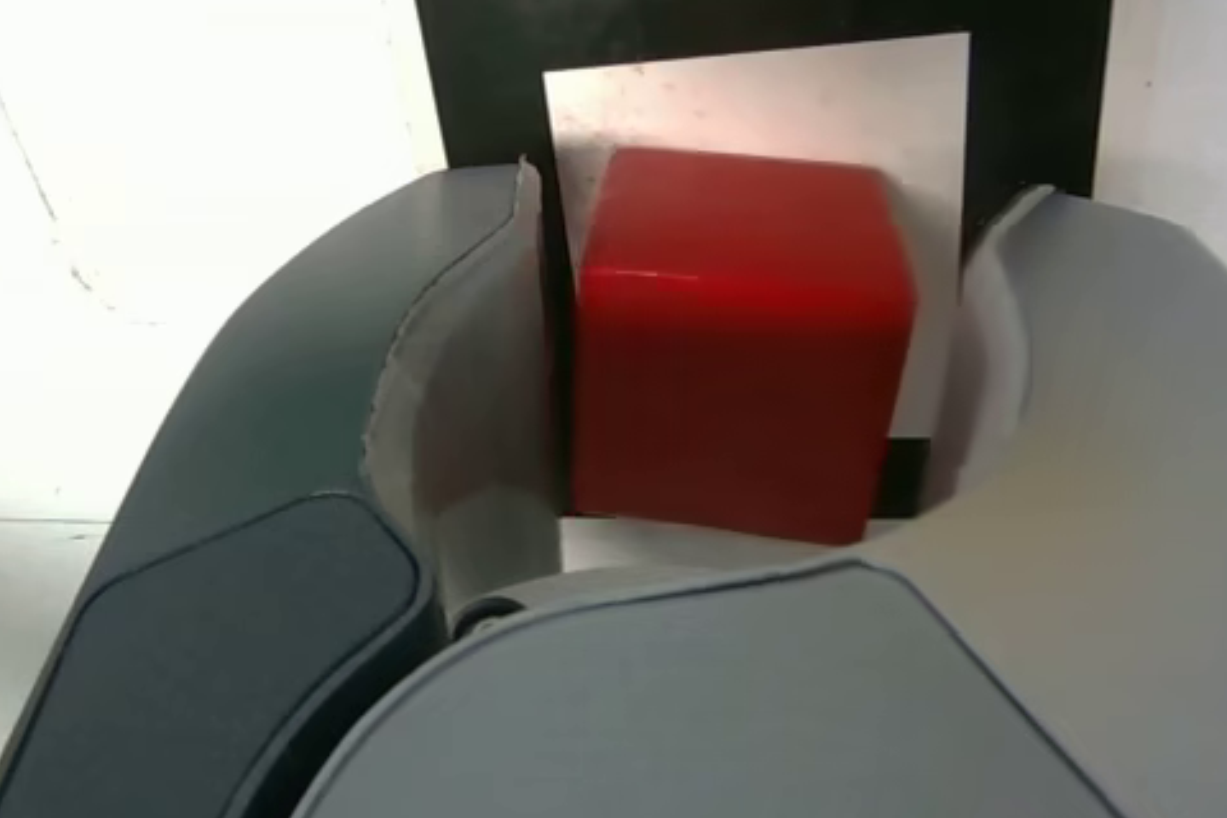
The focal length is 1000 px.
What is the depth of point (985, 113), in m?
0.14
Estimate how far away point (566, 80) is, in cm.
15.4
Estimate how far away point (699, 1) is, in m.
0.14
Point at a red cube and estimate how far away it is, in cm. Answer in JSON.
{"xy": [747, 290], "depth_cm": 12.0}
